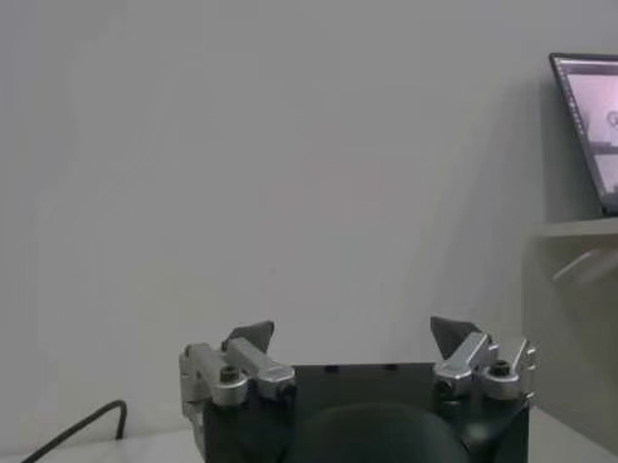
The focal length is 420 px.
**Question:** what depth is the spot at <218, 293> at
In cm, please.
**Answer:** 52.8

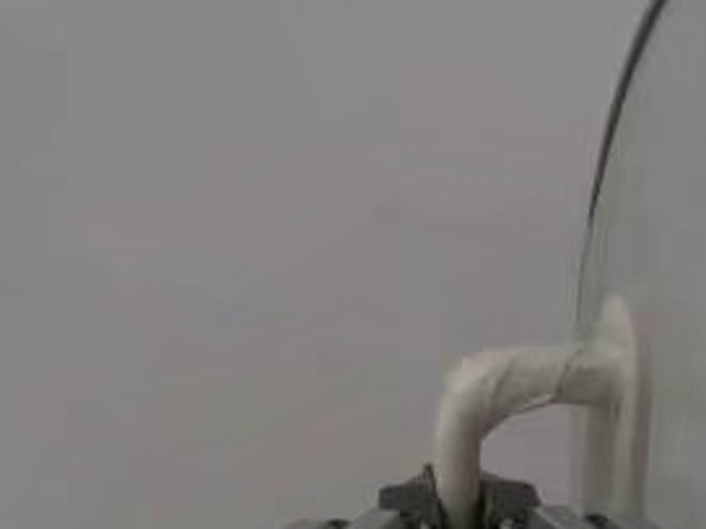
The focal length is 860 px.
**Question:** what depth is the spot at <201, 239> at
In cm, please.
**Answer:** 46.4

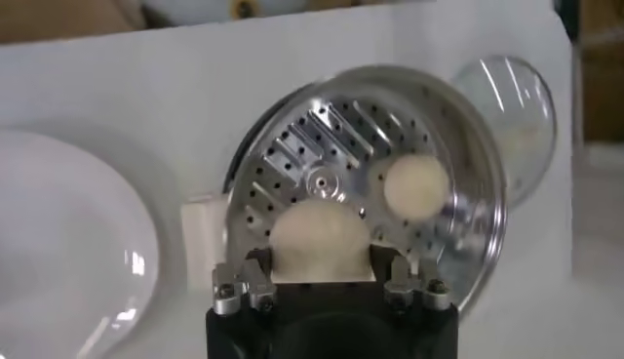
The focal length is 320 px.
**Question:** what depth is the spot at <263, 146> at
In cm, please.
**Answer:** 33.3

